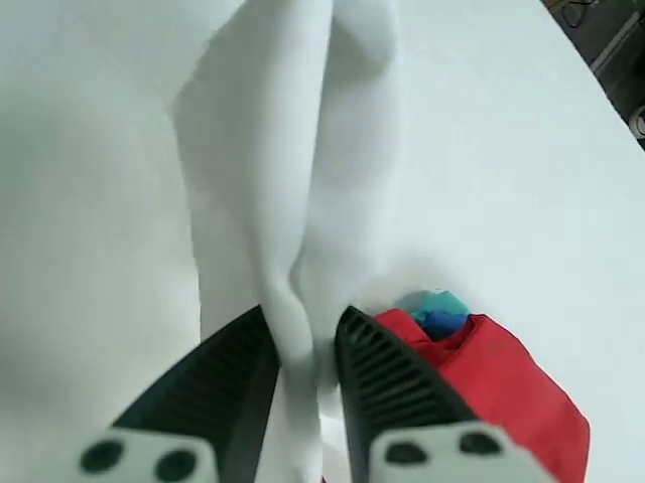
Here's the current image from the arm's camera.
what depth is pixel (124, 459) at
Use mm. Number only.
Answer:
70
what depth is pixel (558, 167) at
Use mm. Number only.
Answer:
388
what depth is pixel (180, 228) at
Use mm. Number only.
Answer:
289
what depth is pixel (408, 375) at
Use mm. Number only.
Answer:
97
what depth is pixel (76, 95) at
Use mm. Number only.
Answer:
273
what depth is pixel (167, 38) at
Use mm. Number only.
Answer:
291
